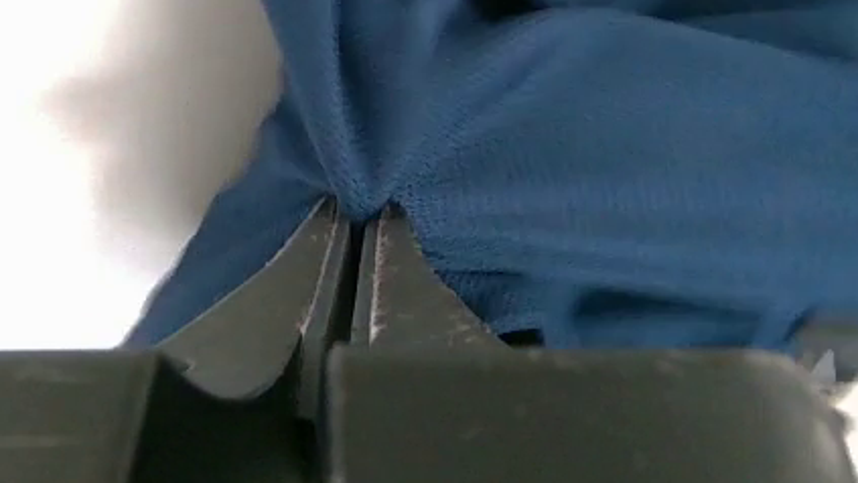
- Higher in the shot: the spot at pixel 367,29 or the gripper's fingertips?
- the spot at pixel 367,29
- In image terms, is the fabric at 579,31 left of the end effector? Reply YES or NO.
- NO
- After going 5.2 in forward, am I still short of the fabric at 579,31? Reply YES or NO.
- NO
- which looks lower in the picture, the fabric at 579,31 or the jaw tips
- the jaw tips
